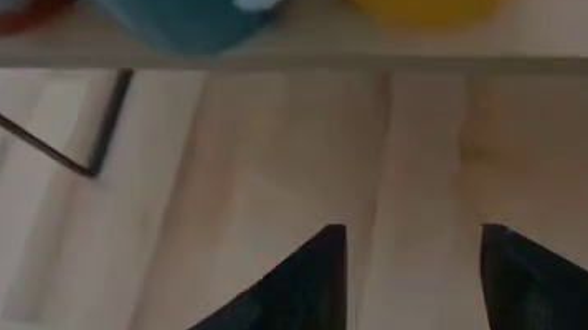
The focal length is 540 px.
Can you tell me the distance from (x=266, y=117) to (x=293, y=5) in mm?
160

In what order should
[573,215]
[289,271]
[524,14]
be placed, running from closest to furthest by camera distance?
1. [289,271]
2. [524,14]
3. [573,215]

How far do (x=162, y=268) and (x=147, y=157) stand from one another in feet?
0.261

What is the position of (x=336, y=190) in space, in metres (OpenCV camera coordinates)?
(0.027, 0.016, 0.332)

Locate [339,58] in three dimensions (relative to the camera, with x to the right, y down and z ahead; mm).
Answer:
(17, -40, 198)

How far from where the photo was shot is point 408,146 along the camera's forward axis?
32.9 cm

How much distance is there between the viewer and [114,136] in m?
0.397

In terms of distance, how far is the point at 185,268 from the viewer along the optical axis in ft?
1.123

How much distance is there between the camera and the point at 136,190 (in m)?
0.374

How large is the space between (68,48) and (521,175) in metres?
0.242

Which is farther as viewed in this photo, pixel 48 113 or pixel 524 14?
pixel 48 113

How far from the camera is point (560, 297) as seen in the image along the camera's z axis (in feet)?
0.224

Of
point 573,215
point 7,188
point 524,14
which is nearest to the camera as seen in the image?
point 524,14

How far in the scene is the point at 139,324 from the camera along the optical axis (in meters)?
0.337

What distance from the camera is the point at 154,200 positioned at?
0.368 meters

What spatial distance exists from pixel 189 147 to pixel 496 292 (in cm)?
30.5

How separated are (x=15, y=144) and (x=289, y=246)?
22.7cm

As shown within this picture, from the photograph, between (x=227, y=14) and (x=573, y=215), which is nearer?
(x=227, y=14)

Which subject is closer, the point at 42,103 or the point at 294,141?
the point at 294,141

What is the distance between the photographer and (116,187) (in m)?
0.380

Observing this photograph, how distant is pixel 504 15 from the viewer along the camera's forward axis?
0.183 meters

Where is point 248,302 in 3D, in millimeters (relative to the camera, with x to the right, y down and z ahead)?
(-6, 18, 73)

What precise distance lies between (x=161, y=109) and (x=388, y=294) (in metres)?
0.207
